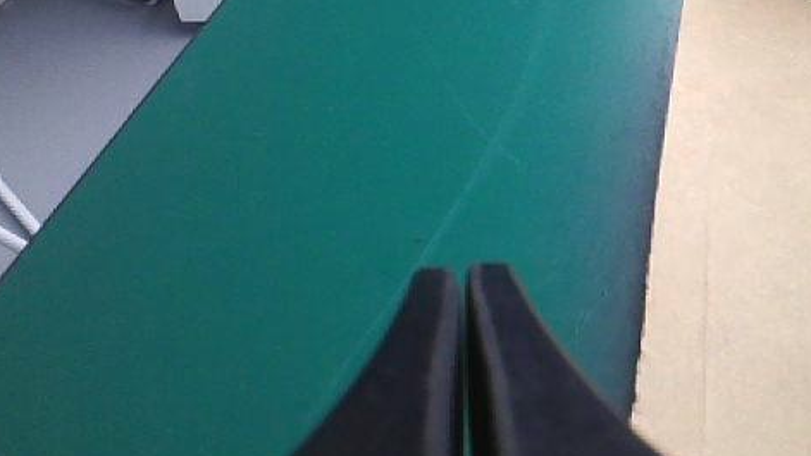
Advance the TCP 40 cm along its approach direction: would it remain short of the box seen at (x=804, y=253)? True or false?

false

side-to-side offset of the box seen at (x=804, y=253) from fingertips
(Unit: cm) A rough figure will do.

Maybe 14 cm to the right.

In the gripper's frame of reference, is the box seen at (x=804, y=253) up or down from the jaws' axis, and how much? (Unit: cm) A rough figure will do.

Move the gripper 10 cm down.

